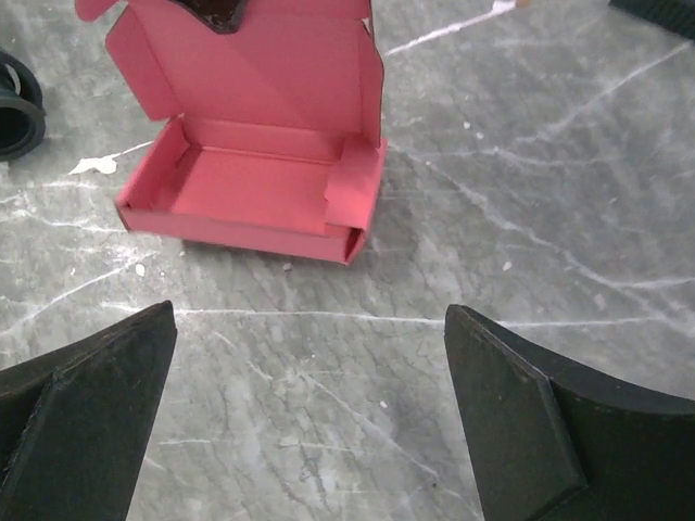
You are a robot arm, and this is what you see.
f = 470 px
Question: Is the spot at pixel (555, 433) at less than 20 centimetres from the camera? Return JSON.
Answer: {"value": true}

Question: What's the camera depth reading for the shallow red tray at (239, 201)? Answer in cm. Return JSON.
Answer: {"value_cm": 28.3}

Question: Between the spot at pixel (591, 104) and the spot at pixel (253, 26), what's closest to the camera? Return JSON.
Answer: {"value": "spot at pixel (253, 26)"}

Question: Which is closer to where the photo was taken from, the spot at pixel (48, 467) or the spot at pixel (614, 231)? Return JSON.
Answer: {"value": "spot at pixel (48, 467)"}

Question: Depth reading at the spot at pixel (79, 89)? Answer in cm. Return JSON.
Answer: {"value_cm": 32.8}

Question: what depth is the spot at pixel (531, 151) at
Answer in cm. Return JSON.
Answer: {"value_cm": 29.6}

